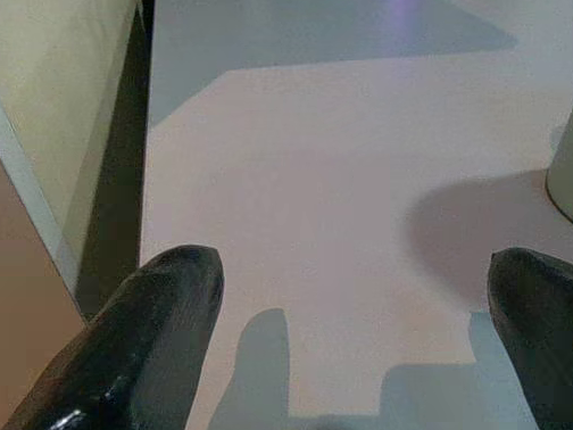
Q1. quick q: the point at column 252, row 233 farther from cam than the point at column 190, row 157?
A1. no

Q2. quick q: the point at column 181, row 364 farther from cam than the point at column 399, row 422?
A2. no

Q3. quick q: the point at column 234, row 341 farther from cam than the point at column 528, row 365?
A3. yes

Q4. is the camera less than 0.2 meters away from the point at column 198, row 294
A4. yes

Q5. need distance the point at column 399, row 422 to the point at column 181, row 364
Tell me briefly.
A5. Just about 0.084 meters.

